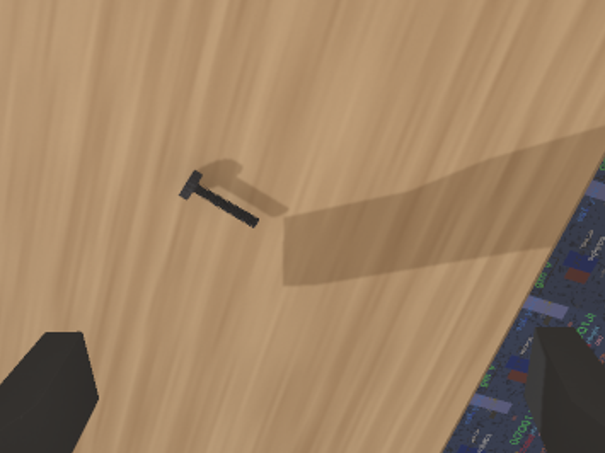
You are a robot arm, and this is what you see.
Estimate, in the real 3D scene, the distance from the bolt at <215, 200> to the spot at <443, 172>. Tell me briefly. Approximately 5.5cm.
Which of these two is further from the camera: the spot at <515, 428>, the spot at <74, 283>? Tell me briefly. The more distant is the spot at <515, 428>.
Estimate, in the real 3D scene, the distance from the spot at <74, 283> to the spot at <515, 428>. Tell me briefly. It comes to 105.3cm.
Looking at this photo, what's the depth of the bolt at <215, 200>? Tell me briefly. Depth: 13.7cm.
What distance separates the spot at <553, 217> from the spot at <57, 169>? Tell me briefly. Approximately 12.2cm.
